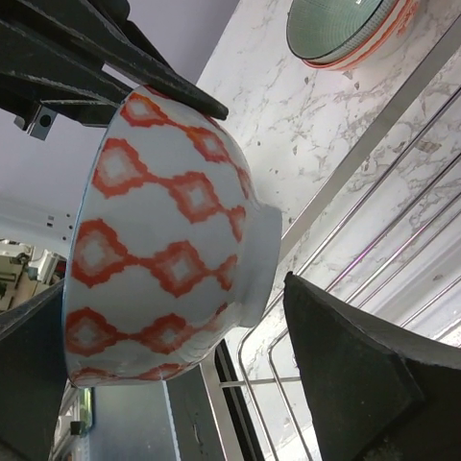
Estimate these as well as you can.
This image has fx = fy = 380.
> Relative to the hand, does the pale green ribbed bowl near (325, 28) fall on the left or right?
right
> How distant is the red-and-white flower-patterned bowl near (175, 252) from the gripper fingertips in cm?
5.0
> How far into the scene is the pale green ribbed bowl near (325, 28), counting from the camera in cm?
36.1
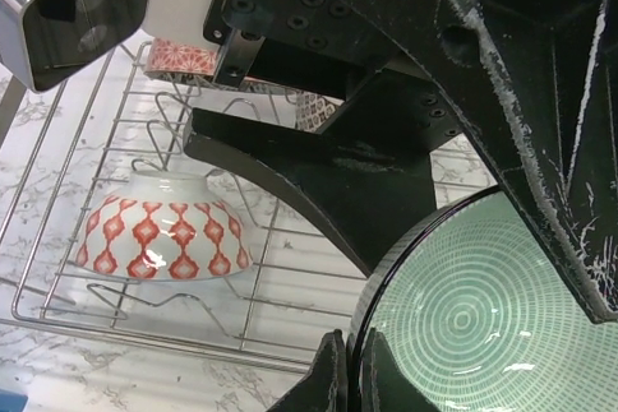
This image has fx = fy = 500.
> Relative to the hand, does the rack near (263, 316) fall on the left or right?
left
> How distant is the red-patterned bowl near (161, 228) from the gripper fingertips in cm?
19.8
> How far into the scene is the rack, counting from the camera in cm?
40.4
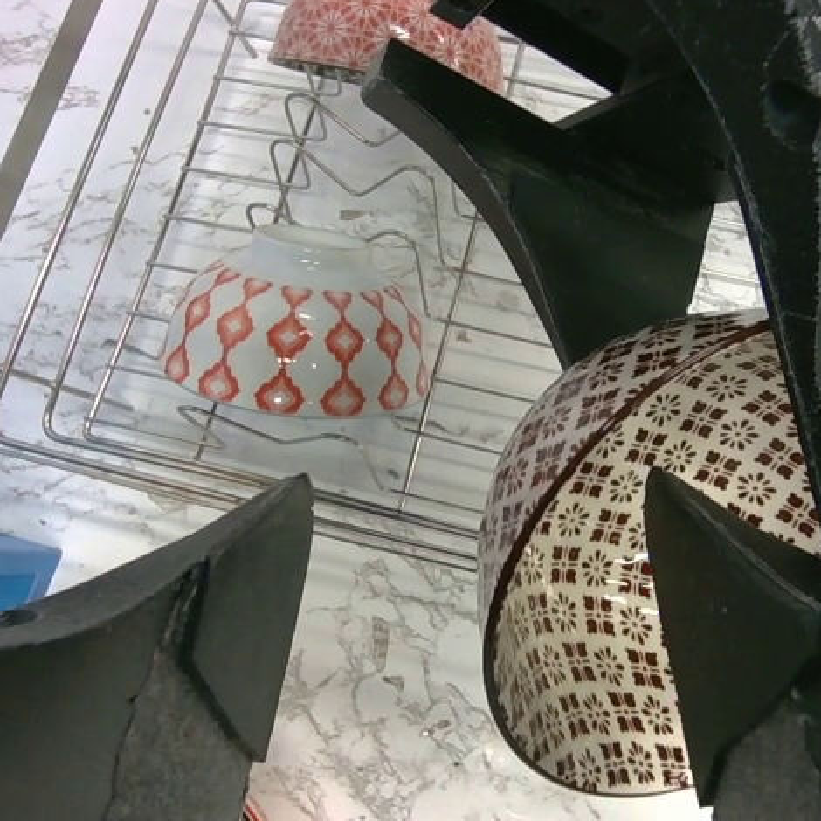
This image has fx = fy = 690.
> Relative to the hand, does the red-and-white flower-patterned bowl near (338, 25) fall on the left or right?
left
> How far into the scene is the red-and-white flower-patterned bowl near (338, 25), counting from the camera in cm?
28.5
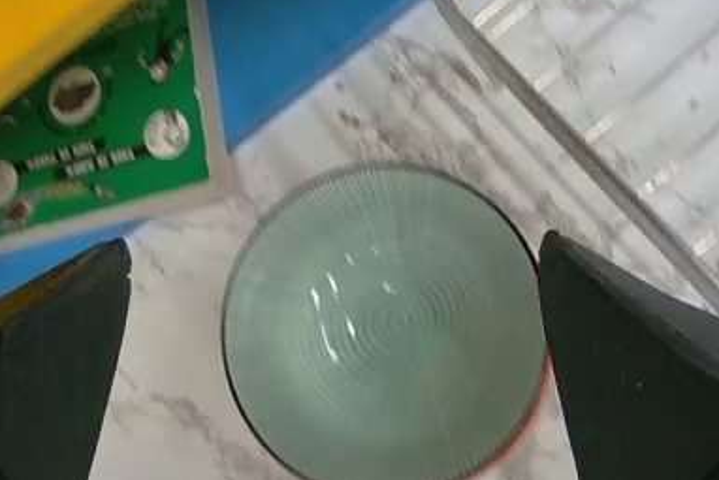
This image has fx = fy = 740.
> Relative to the hand, does the green bowl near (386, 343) fall on the left or right?
right
> How far into the scene is the green bowl, counting from the camera in cm?
29.2
